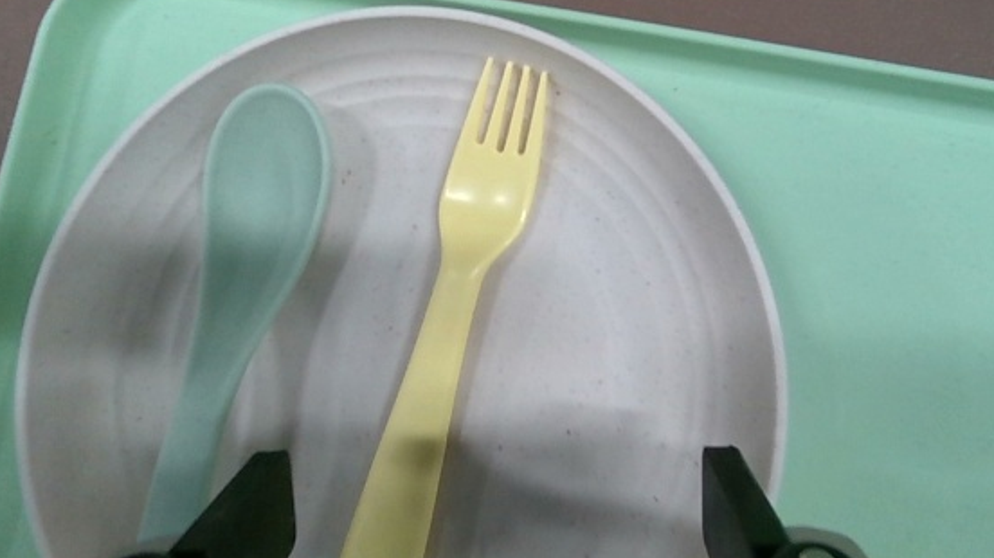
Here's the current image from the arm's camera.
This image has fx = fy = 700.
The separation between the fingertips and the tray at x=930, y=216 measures 136 mm.
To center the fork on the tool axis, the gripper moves 4 mm left and 62 mm up.
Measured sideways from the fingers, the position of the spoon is 64 mm left.
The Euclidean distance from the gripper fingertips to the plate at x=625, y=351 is 47 mm.
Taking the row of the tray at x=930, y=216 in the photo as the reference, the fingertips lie below it.
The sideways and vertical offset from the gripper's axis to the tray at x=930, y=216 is 120 mm right and 53 mm up.
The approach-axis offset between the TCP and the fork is 37 mm.
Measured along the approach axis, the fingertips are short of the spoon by 36 mm.
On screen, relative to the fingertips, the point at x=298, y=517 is lower.
